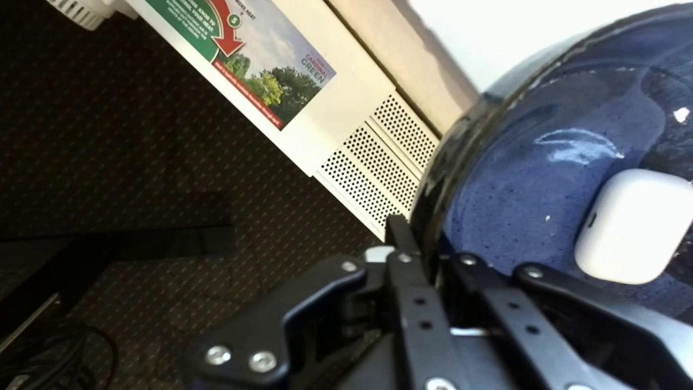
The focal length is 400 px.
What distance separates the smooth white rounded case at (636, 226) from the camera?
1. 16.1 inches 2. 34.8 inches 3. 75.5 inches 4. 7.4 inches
4. 7.4 inches
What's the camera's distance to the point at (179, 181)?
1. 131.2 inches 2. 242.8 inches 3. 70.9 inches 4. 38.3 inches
4. 38.3 inches
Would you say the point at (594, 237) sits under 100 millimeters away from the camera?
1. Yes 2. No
2. No
